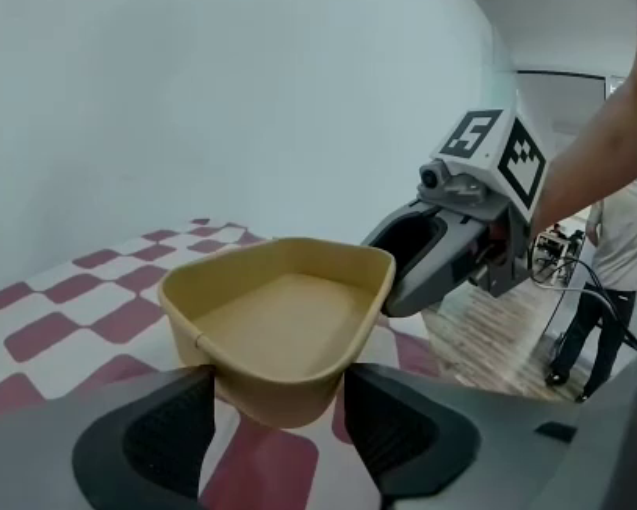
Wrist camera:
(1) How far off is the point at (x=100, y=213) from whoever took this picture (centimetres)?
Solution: It's about 50.8 centimetres away.
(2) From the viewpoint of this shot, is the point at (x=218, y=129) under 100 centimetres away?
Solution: yes
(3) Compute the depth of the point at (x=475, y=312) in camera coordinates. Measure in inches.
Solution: 75.7 inches or so.
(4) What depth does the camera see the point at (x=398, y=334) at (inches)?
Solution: That's 12.4 inches.
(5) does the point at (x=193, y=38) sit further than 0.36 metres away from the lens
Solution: yes
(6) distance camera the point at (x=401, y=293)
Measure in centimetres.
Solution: It's about 16.7 centimetres away.
